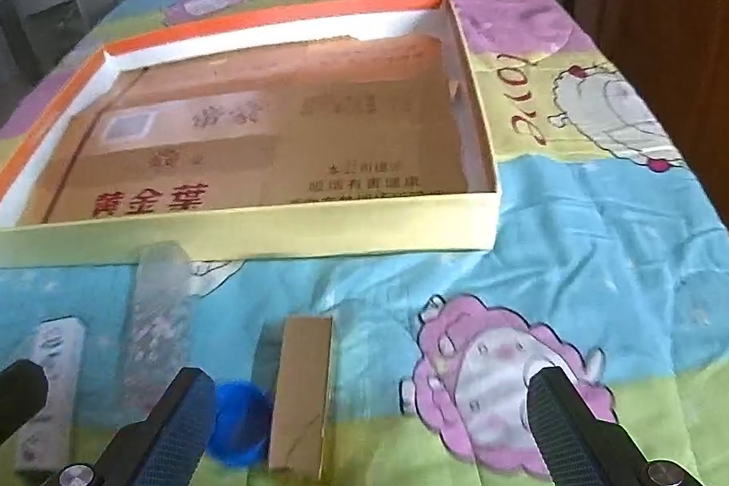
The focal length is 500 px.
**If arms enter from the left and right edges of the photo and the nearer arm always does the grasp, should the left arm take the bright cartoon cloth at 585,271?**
no

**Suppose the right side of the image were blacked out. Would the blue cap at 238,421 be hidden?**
no

